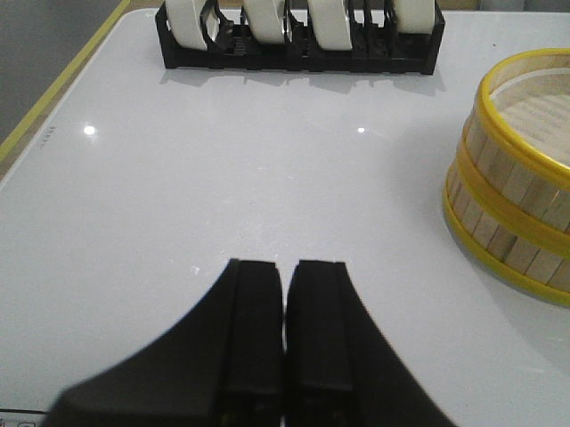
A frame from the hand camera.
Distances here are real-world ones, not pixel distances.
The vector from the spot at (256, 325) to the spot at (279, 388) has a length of 0.7 inches.
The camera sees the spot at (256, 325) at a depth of 3.5 inches.
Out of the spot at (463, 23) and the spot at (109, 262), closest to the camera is the spot at (109, 262).
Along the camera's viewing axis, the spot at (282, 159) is 20.3 inches out.
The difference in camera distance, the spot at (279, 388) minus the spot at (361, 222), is -14.6 inches.
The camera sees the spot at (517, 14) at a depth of 31.1 inches.
